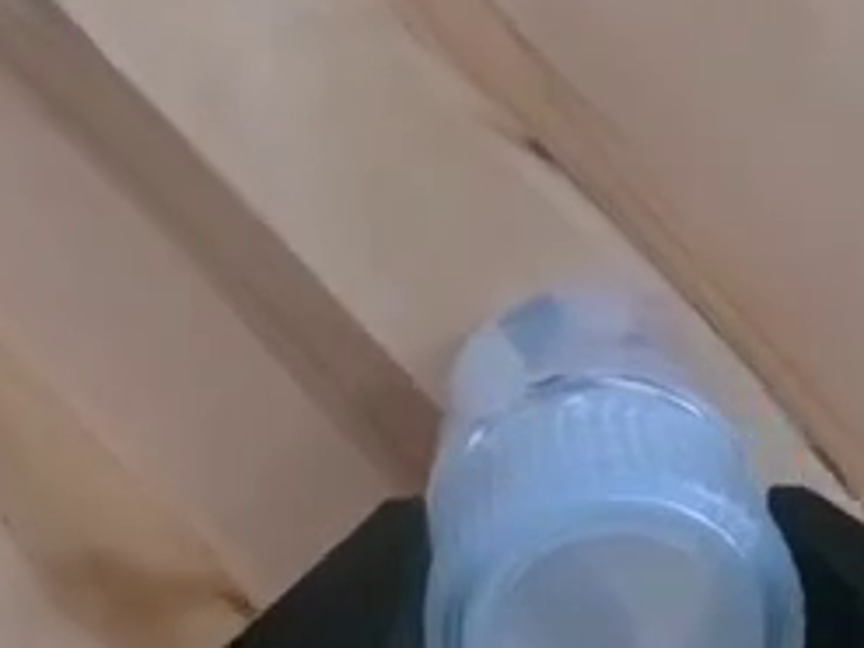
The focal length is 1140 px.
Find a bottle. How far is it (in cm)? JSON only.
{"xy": [613, 611], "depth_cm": 8.6}
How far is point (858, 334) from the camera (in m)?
0.149
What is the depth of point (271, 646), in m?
0.074
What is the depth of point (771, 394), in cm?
15.4
